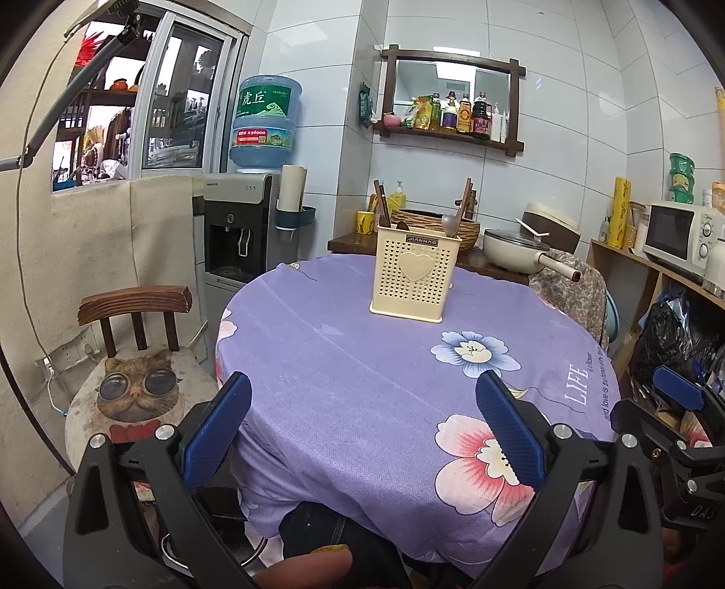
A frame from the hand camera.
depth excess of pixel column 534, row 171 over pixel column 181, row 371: 72 centimeters
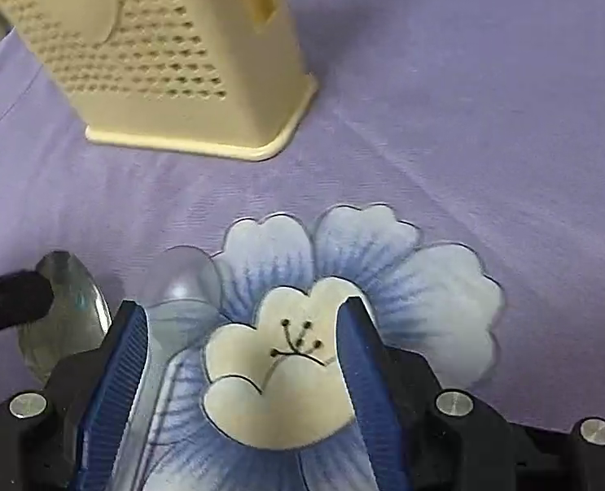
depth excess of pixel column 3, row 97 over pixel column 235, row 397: 18 centimeters
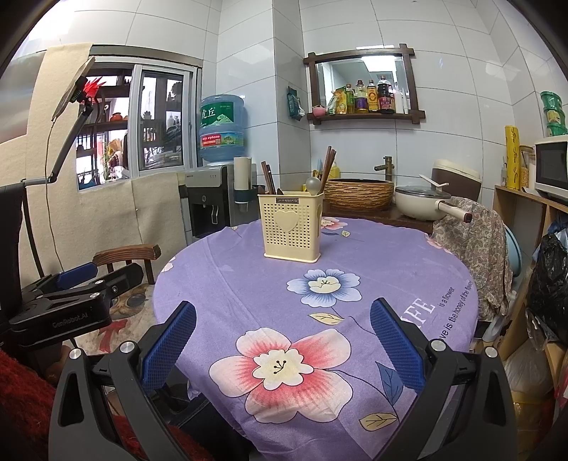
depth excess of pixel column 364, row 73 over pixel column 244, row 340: 78 centimeters
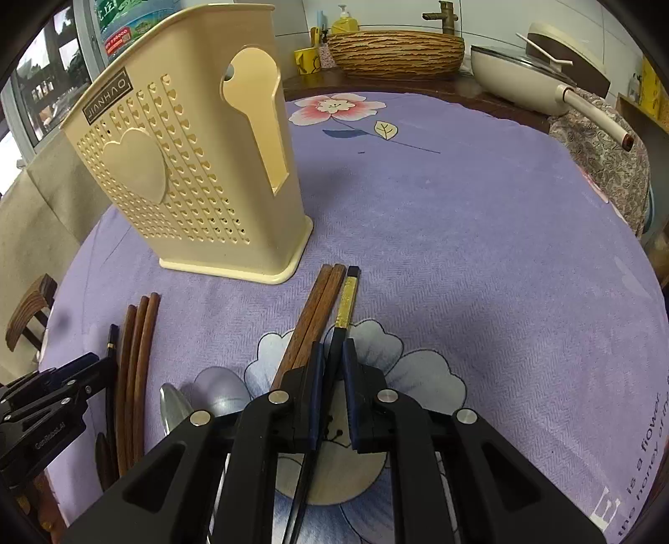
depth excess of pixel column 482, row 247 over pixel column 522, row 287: 2 centimeters
